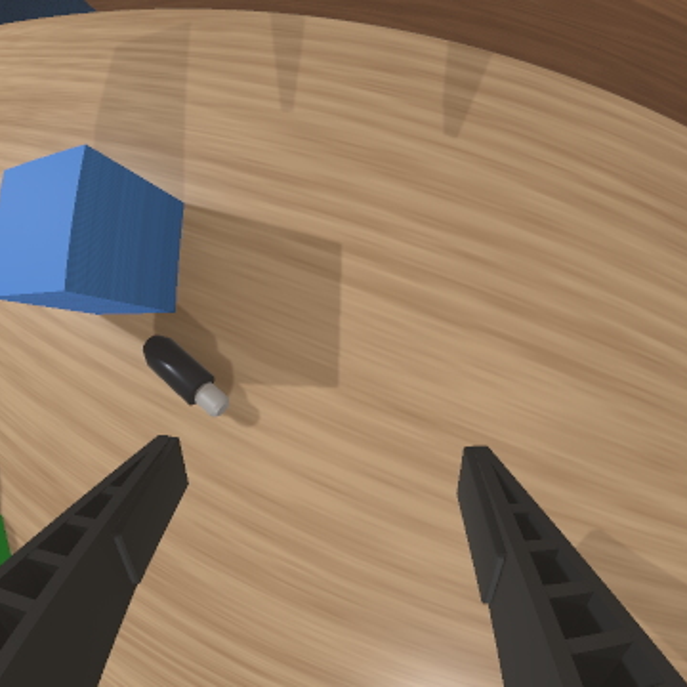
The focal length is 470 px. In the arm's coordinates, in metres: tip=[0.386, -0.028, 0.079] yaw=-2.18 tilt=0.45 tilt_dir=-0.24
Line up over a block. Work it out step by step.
Block: at (84, 237)
Spot straight below the gripper: (379, 420)
Gap right in the picture ≈ -0.103 m
Gap up in the picture ≈ 0.069 m
Picture right, in the arm's axes = (cos(yaw), sin(yaw)) = (cos(-2.18), sin(-2.18)) = (-0.572, -0.820)
Picture up, in the arm's axes = (-sin(yaw), cos(yaw)) = (0.820, -0.572)
Move = gap right × picture right + gap up × picture up = -0.103 × (-0.572, -0.820) + 0.069 × (0.820, -0.572) = (0.115, 0.045) m
Goal = tip + move = (0.386, -0.028) + (0.115, 0.045) = (0.501, 0.017) m
Length of the move = √(0.115² + 0.045²) = 0.123 m
Lined up before moving (within 0.02 m)? 0.123 ≥ 0.02, so no
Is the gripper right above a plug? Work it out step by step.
Plug: at (184, 374)
Spot straight below the gripper: (379, 420)
Gap right in the picture ≈ -0.085 m
Gap up in the picture ≈ 0.017 m
Picture right, in the arm's axes = (cos(yaw), sin(yaw)) = (cos(-2.18), sin(-2.18)) = (-0.572, -0.820)
Picture up, in the arm's axes = (-sin(yaw), cos(yaw)) = (0.820, -0.572)
Move = gap right × picture right + gap up × picture up = -0.085 × (-0.572, -0.820) + 0.017 × (0.820, -0.572) = (0.063, 0.060) m
Goal = tip + move = (0.386, -0.028) + (0.063, 0.060) = (0.449, 0.032) m
Length of the move = √(0.063² + 0.060²) = 0.087 m
Lined up (within 0.02 m)? 0.087 ≥ 0.02, so no
